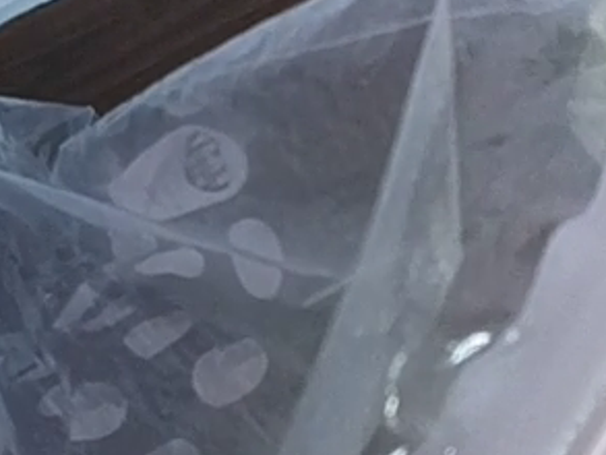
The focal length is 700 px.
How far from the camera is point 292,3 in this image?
1.312ft

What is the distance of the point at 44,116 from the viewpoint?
368 millimetres

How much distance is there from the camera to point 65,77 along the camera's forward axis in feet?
1.264

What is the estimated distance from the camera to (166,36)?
1.293 feet

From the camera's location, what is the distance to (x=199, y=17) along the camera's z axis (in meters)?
0.399

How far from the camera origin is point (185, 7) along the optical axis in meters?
0.404

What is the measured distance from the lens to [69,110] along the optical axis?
37.0 centimetres
